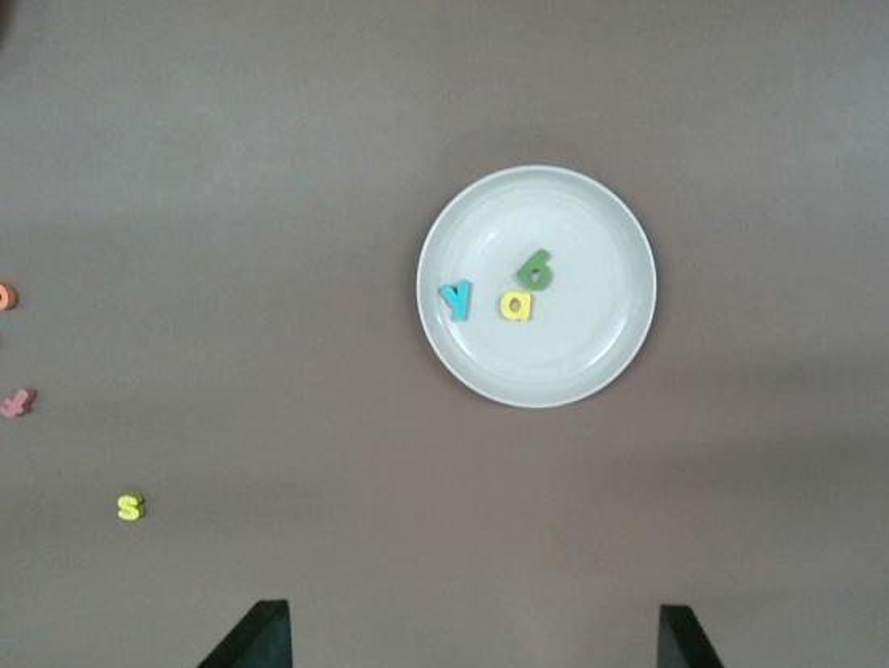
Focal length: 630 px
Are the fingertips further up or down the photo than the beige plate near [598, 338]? down
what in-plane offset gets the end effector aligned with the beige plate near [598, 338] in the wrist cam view right: 3.2 in / up: 2.4 in
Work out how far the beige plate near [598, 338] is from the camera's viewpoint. 21.4 in
